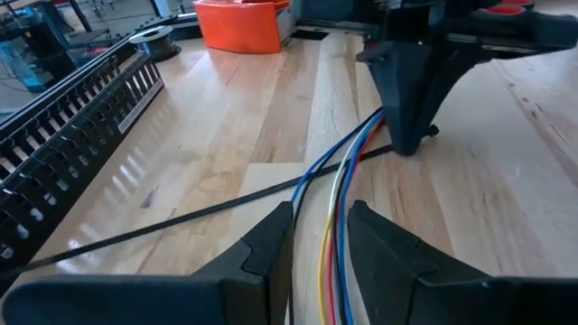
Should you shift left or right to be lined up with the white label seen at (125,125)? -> Left.
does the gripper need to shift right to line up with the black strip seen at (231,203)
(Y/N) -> N.
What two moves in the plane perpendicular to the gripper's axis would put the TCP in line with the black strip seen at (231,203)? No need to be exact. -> Left by 5 centimetres; down by 4 centimetres.
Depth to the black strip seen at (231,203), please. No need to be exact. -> Approx. 21 centimetres.
